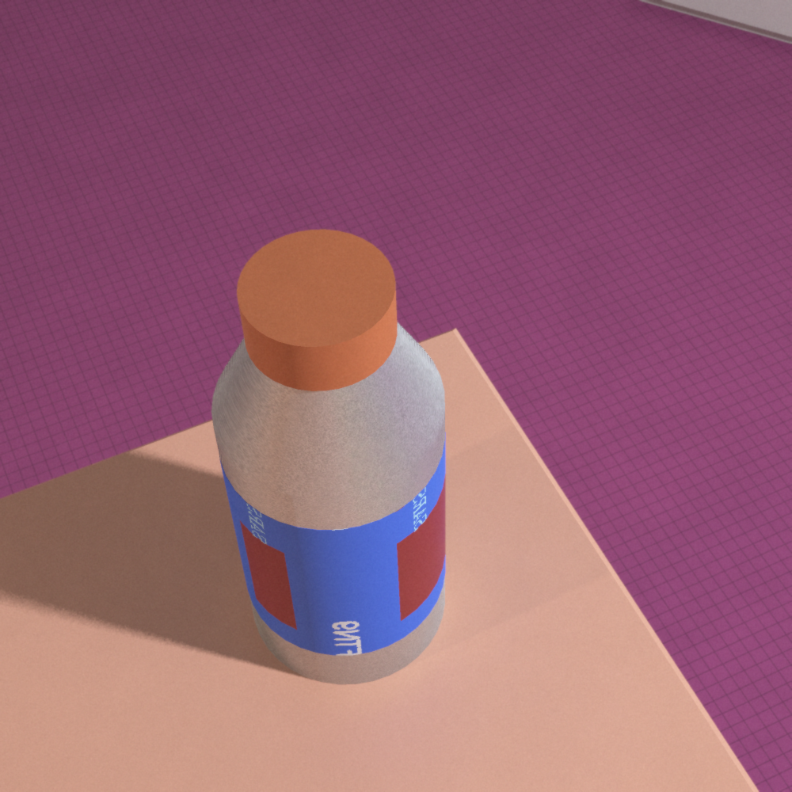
<question>How big is the depth gap between point (480, 152) and point (297, 403), in meters? No need to be exact.</question>
<answer>About 1.3 m</answer>
<question>How big is the depth gap between point (123, 401) and the bottle at (333, 461), in meters? No need to be exact.</question>
<answer>About 1.1 m</answer>
<question>How big is the depth gap between point (283, 117) and point (230, 542), in meters? No need to be exact.</question>
<answer>About 1.2 m</answer>
<question>How big is the depth gap between point (213, 226) and point (777, 713), in meters? No need to be exact.</question>
<answer>About 0.4 m</answer>
<question>The bottle at (333, 461) is how far from point (480, 152), in meters? No need to be exact.</question>
<answer>About 1.3 m</answer>
<question>I'm wondering how far point (213, 226) is from point (777, 713). Measure in meters. No need to be exact.</question>
<answer>About 0.8 m</answer>
